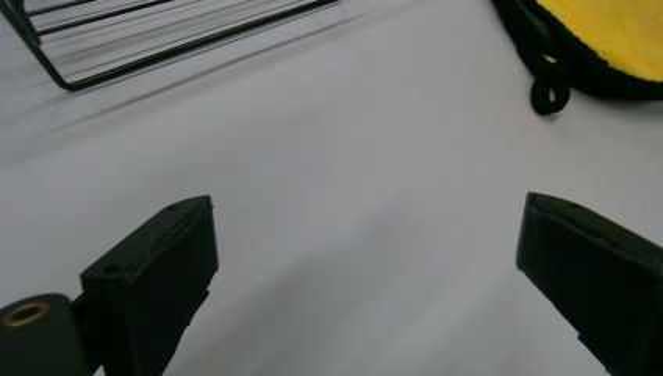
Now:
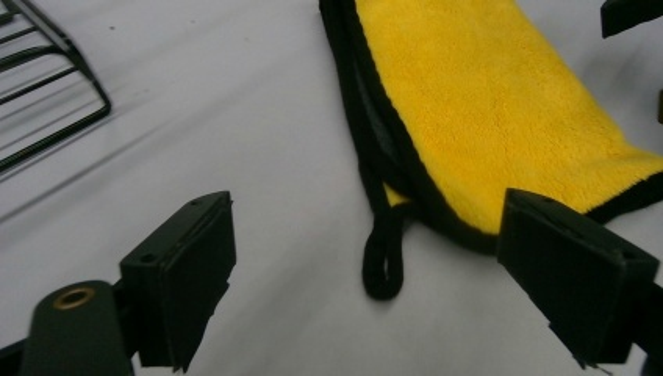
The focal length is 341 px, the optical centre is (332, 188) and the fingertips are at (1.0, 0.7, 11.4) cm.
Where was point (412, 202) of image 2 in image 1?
[574, 61]
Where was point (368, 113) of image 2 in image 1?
[525, 13]
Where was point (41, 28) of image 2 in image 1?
out of view
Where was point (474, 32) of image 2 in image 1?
out of view
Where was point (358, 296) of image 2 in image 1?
[525, 112]
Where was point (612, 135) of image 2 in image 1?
out of view
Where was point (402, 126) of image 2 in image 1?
[556, 19]
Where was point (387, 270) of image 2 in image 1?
[552, 97]
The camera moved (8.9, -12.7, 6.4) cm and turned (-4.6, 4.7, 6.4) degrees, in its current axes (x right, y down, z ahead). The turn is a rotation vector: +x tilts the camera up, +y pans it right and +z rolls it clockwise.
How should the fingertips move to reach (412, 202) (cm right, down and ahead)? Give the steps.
Match in image 1: (574, 61)
Lens distortion: small
With the camera's turn undone = (574, 61) rotated by (4.6, -4.7, -6.4) degrees = (525, 12)
Parallax in y = 12 - 202 = -190 px
Pixels from centre = 12 - 188 = -176 px
Depth = (focal length × move down - pixels from centre × move ahead) / parallax = (341 × (-12.7) - (-176) × 6.4) / (-190) = (-4330.7 - (-1126.4)) / (-190) = -3204.3 / (-190) = 16.9 cm
Right of the camera = (x - centre x) × depth / focal length = (412 - 332) × 16.9 / 341 = 4.0 cm
Down from the camera = (y - centre y) × depth / focal length = (202 - 188) × 16.9 / 341 = 0.7 cm
From the fingertips = (right, down, depth) - fingertips = (4.0, 0.7, 16.9) - (1.0, 0.7, 11.4) = (3.0, 0.0, 5.5) cm
Between the fingers? no
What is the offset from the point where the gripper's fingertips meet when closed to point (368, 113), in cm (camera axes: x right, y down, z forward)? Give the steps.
Match in image 1: (525, 13)
Lens distortion: small
With the camera's turn undone = (525, 13) rotated by (4.6, -4.7, -6.4) degrees = (476, -35)
Parallax in y = -35 - 113 = -148 px
Pixels from centre = -35 - 188 = -223 px
Depth = (focal length × move down - pixels from centre × move ahead) / parallax = (341 × (-12.7) - (-223) × 6.4) / (-148) = (-4330.7 - (-1427.2)) / (-148) = -2903.5 / (-148) = 19.6 cm
Right of the camera = (x - centre x) × depth / focal length = (368 - 332) × 19.6 / 341 = 2.1 cm
Down from the camera = (y - centre y) × depth / focal length = (113 - 188) × 19.6 / 341 = -4.3 cm
From the fingertips = (right, down, depth) - fingertips = (2.1, -4.3, 19.6) - (1.0, 0.7, 11.4) = (1.1, -5.0, 8.2) cm
Between the fingers? no
